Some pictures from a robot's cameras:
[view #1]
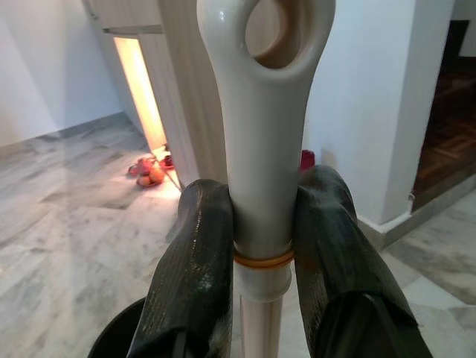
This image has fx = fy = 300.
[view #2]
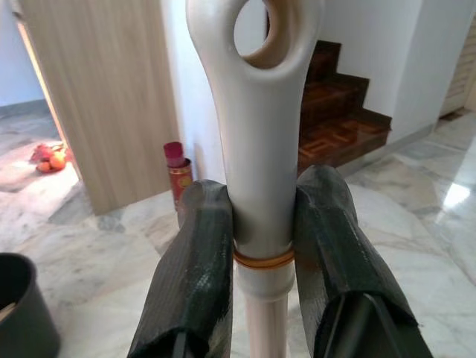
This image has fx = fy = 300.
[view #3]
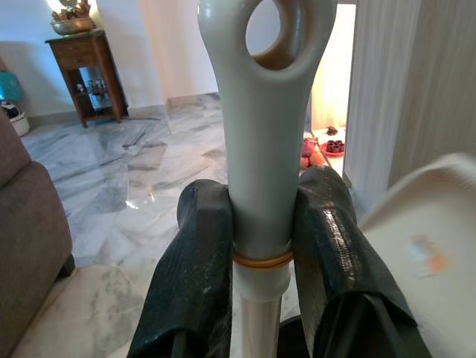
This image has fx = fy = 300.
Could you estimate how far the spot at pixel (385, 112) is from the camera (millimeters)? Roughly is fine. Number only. 894
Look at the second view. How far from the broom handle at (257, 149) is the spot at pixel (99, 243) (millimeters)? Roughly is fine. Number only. 1255
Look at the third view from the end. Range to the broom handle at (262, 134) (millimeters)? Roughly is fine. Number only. 72
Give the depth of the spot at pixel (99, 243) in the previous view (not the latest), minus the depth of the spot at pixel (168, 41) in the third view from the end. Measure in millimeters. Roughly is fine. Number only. 304
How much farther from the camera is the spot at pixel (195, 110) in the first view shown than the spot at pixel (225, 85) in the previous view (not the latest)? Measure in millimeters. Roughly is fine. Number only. 908
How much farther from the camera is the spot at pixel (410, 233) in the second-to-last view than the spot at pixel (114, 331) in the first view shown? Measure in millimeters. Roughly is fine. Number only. 556
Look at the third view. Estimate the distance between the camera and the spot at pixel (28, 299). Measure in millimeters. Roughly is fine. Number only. 870
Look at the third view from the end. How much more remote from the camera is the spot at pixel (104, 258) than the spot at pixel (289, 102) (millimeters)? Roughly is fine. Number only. 1140
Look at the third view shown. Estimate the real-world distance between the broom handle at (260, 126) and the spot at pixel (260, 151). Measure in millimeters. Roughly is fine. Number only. 7
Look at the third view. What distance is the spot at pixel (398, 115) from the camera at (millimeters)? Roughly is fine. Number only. 826
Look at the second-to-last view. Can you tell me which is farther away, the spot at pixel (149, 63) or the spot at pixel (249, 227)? spot at pixel (149, 63)
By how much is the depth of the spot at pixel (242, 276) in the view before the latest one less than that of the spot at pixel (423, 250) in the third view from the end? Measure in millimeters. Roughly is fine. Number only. 922
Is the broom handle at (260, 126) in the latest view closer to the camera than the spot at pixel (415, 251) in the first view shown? yes
